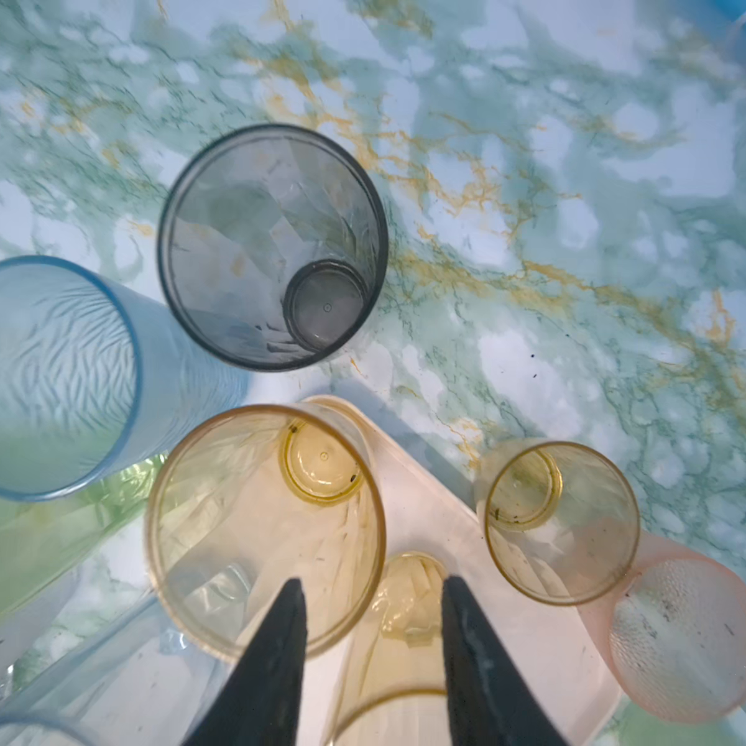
Does the tall amber translucent tumbler seen at (556,501) appear on the left or right relative to the tool tip? right
From the jaws, how far left or right is the pale cream rectangular tray seen at (431,519)? Measure in cm. right: 4.2 cm
What is the depth gap between the gripper fingertips and the pale cream rectangular tray seen at (431,519), along the approach direction only? Measure in cm. 14.2 cm
How far is the tall amber translucent tumbler seen at (556,501) beyond where the jaws currently end, along the gripper axis? Measure in cm. 14.1 cm
